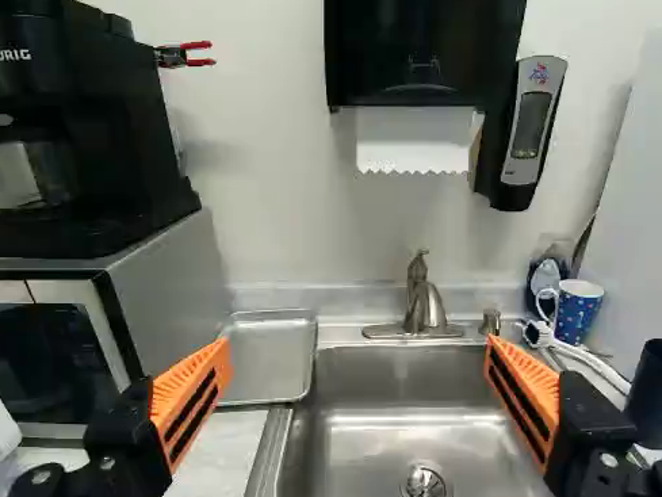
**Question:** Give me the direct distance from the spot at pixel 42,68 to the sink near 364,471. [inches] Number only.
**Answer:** 29.0

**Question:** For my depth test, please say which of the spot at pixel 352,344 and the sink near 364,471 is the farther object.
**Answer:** spot at pixel 352,344

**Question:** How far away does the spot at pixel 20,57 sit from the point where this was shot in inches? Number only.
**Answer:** 15.4

